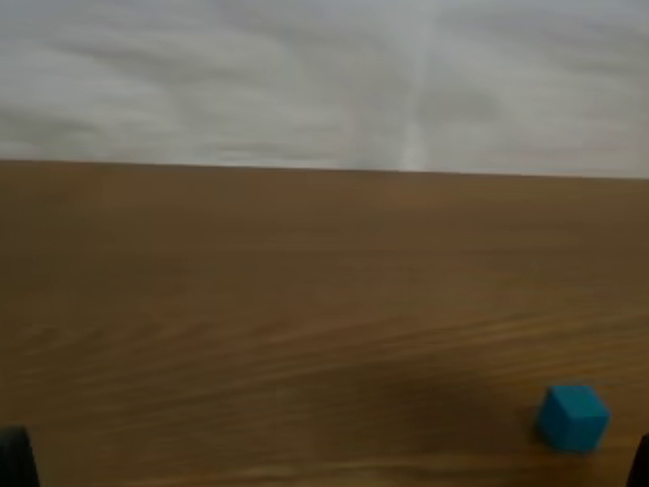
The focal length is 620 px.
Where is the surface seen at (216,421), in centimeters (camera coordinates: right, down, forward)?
(-5.9, 9.7, 33.8)

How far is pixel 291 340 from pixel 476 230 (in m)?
0.254

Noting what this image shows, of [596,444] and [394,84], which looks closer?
[596,444]

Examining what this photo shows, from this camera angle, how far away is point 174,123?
1.997ft

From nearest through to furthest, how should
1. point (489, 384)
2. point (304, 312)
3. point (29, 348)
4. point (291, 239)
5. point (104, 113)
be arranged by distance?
point (29, 348) < point (489, 384) < point (304, 312) < point (291, 239) < point (104, 113)

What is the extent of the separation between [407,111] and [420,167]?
0.226 ft

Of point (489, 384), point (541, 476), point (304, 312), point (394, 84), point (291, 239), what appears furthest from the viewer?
point (394, 84)

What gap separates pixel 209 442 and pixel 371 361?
120 millimetres

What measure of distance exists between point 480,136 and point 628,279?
0.753ft

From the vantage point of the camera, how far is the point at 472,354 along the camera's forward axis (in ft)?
1.376

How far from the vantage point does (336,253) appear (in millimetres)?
515

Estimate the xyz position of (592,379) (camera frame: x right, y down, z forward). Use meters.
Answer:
(0.179, 0.090, 0.411)

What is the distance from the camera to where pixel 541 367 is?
1.357 ft

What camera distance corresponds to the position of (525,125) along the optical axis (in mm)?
690

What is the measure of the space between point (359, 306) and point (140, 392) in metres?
0.170

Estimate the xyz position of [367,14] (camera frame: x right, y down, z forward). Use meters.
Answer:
(0.041, -0.219, 0.592)

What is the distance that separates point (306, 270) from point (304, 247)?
3.5cm

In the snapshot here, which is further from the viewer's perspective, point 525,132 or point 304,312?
point 525,132

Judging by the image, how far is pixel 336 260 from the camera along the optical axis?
1.649 ft

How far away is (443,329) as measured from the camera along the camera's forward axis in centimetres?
44.0

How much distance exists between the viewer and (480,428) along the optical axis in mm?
357

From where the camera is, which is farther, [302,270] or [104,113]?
[104,113]

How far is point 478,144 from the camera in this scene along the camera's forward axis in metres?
0.690
